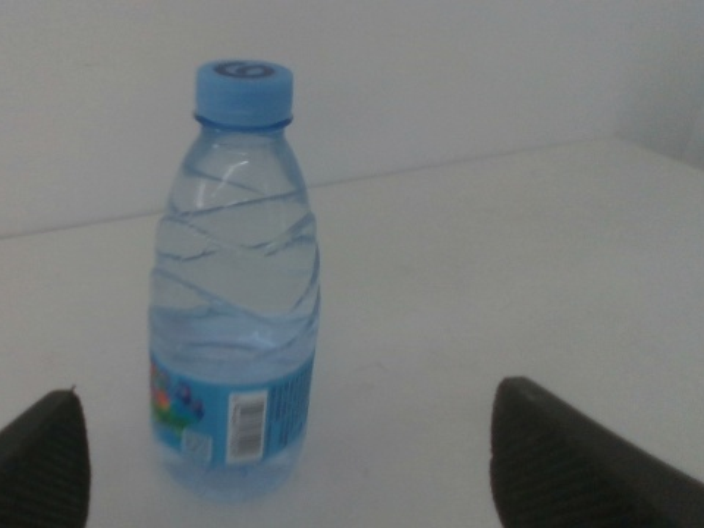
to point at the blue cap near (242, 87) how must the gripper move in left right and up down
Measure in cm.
1.1 centimetres left, 4.6 centimetres up

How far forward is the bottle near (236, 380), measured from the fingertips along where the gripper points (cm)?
approx. 10.9 centimetres

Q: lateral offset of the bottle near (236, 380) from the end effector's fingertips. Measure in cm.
1.4 centimetres left

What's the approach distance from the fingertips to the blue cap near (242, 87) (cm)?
approx. 10.7 centimetres

